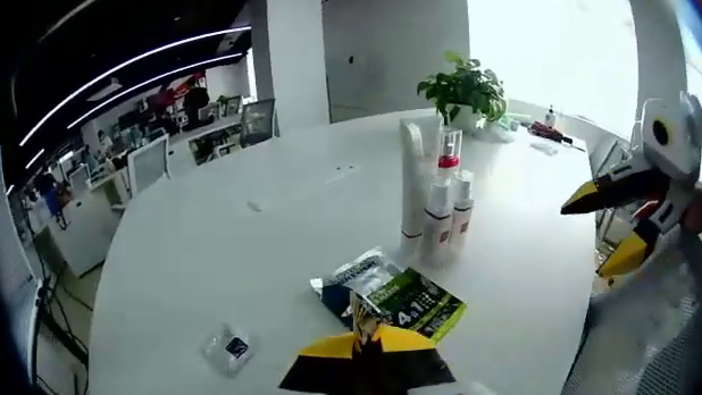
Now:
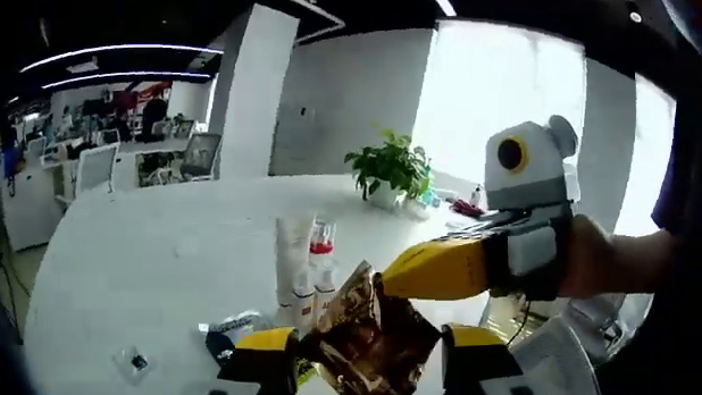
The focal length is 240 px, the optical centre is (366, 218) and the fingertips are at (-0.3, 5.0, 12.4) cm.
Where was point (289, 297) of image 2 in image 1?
[419, 225]
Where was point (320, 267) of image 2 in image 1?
[457, 179]
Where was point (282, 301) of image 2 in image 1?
[409, 231]
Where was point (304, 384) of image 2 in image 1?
[456, 326]
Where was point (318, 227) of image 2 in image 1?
[444, 136]
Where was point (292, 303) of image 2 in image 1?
[424, 231]
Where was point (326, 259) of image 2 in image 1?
[457, 172]
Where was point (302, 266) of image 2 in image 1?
[433, 183]
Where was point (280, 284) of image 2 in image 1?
[406, 210]
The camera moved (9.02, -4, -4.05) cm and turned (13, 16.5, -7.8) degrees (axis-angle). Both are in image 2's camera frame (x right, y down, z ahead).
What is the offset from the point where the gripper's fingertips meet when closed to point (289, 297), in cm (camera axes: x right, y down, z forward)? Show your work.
In image 1: (419, 225)
Lens distortion: too large to triangulate
Depth ≈ 33.1 cm
Right of the camera ≈ -11.6 cm
Down from the camera ≈ 11.9 cm
From the fingertips = (right, down, depth) - fingertips = (-11.6, 11.9, 33.1) - (-0.3, 5.0, 12.4) = (-11.3, 6.9, 20.7) cm
Between the fingers? no
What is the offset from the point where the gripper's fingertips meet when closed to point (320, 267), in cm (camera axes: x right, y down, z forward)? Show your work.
In image 1: (457, 179)
Lens distortion: too large to triangulate
Depth ≈ 32.7 cm
Right of the camera ≈ -6.4 cm
Down from the camera ≈ 6.9 cm
From the fingertips = (right, down, depth) - fingertips = (-6.4, 6.9, 32.7) - (-0.3, 5.0, 12.4) = (-6.1, 1.9, 20.3) cm
Between the fingers? no
